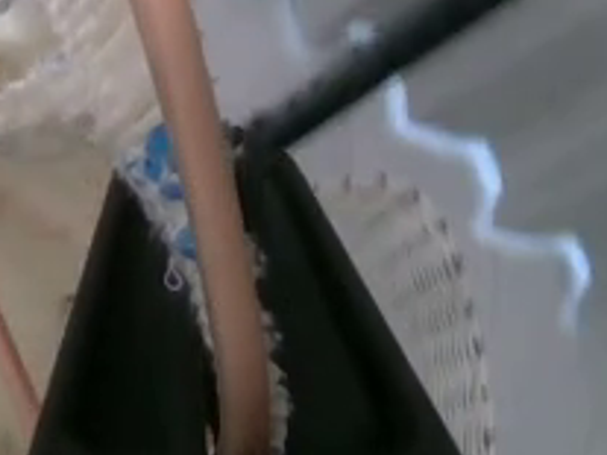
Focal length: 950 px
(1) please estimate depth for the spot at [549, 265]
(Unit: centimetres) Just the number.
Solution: 153.4
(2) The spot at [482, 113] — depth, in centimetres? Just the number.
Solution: 140.8
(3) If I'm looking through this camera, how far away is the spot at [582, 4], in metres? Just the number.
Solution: 1.212
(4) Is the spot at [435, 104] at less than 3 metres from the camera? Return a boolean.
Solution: true
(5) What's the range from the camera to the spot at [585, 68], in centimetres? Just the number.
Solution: 128.1
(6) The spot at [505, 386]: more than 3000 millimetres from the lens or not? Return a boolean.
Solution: false
